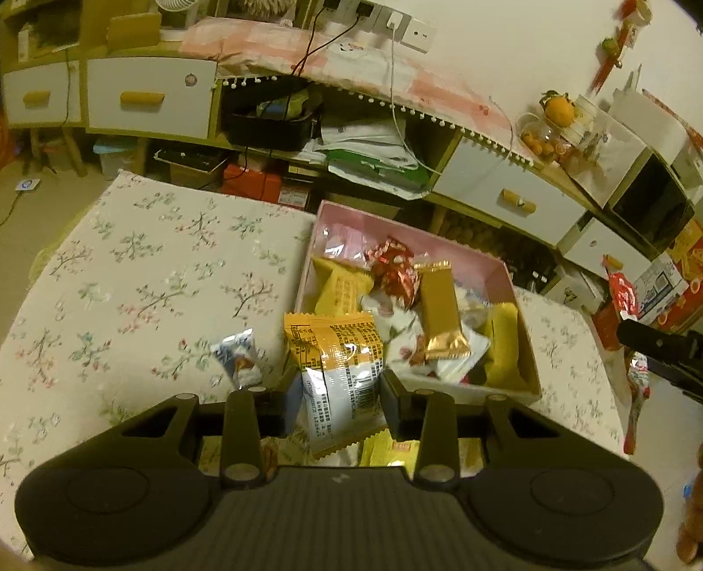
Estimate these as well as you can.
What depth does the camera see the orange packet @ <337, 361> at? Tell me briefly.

The distance between the lens and the orange packet @ <337, 361> is 13.4 cm.

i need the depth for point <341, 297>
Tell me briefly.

The z-distance from the camera to point <341, 297> is 27.1 cm.

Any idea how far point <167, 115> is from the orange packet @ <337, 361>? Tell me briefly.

A straight line from point <167, 115> to the orange packet @ <337, 361> would be 76.4 cm long.

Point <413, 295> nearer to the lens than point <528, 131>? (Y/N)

Y

